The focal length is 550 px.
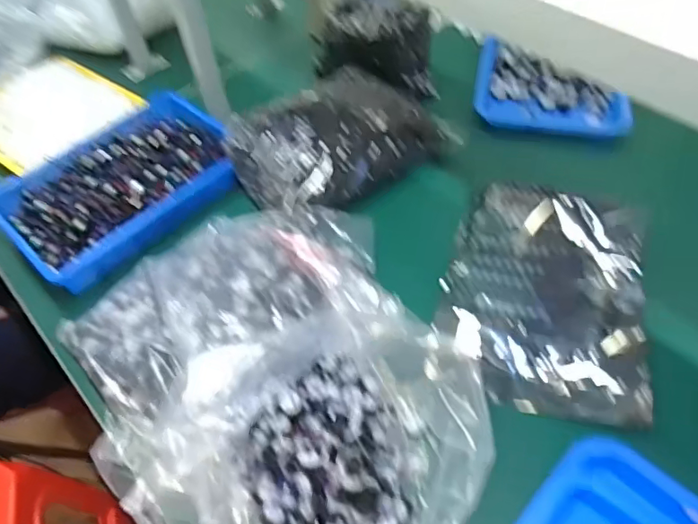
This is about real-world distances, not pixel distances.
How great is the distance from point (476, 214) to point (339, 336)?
0.312 metres

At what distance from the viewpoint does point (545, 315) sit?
72.0 cm

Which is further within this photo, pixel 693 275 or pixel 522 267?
pixel 693 275

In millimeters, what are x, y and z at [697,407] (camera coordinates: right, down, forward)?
(448, 187, 701)

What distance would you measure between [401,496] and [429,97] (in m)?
0.713

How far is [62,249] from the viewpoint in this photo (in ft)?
2.781

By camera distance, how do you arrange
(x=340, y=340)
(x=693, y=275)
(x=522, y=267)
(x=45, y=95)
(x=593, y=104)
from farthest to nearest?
1. (x=45, y=95)
2. (x=593, y=104)
3. (x=693, y=275)
4. (x=522, y=267)
5. (x=340, y=340)

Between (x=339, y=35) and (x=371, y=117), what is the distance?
243 millimetres

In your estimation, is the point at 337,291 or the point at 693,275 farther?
the point at 693,275

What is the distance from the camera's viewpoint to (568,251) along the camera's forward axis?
0.746 metres

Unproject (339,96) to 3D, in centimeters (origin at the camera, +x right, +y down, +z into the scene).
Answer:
(-1.5, -27.0, 88.8)

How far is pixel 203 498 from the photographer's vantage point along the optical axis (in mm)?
517

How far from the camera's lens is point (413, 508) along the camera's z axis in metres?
0.584

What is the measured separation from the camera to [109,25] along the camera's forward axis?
1.152m

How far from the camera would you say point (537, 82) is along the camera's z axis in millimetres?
1022

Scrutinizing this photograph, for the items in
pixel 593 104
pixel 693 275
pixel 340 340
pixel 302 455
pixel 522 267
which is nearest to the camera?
pixel 302 455

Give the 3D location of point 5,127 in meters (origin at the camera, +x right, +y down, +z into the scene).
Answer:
(-0.678, -0.265, 1.077)

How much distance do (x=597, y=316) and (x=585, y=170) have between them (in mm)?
326

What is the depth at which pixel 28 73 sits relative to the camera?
1102mm

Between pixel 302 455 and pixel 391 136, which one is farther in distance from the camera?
pixel 391 136

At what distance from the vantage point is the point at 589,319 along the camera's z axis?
70.7 cm

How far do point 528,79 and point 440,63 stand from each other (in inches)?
6.60

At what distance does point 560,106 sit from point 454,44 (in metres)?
0.229
